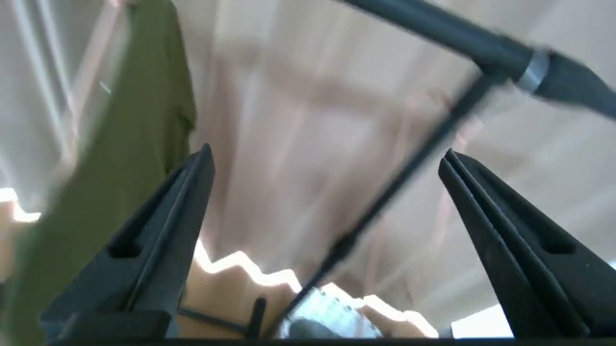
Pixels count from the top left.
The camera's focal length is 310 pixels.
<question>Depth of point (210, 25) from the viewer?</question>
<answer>approximately 20.3 inches</answer>
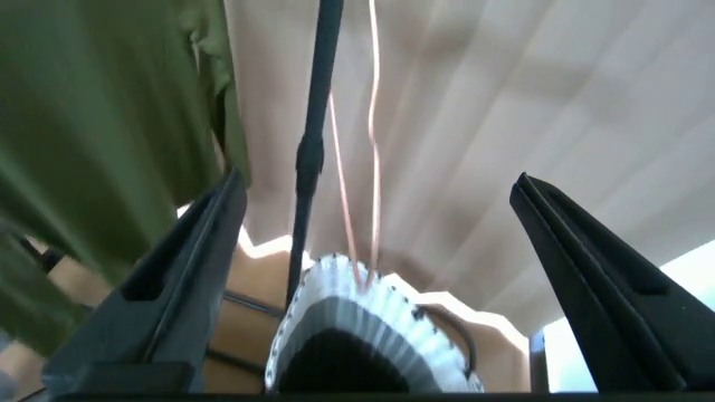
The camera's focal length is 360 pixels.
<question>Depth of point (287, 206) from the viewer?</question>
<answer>approximately 40.6 inches</answer>
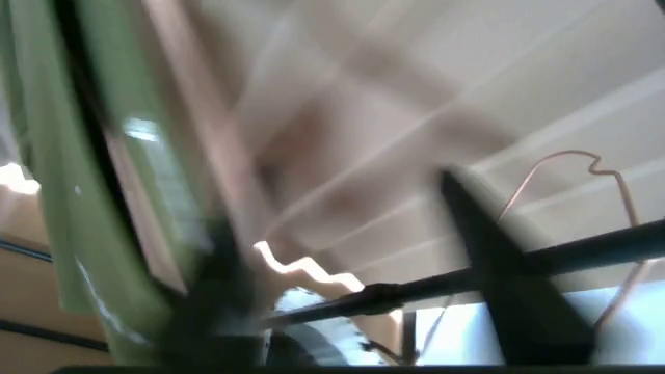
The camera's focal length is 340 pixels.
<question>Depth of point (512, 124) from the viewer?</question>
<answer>approximately 21.6 inches</answer>
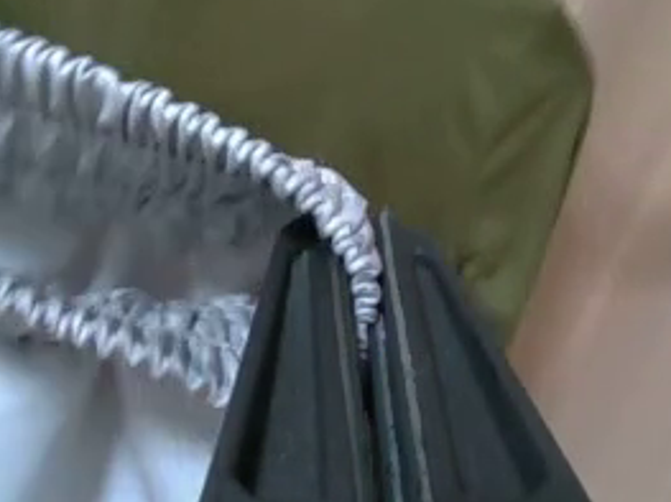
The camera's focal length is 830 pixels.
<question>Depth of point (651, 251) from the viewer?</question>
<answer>approximately 25.9 inches</answer>
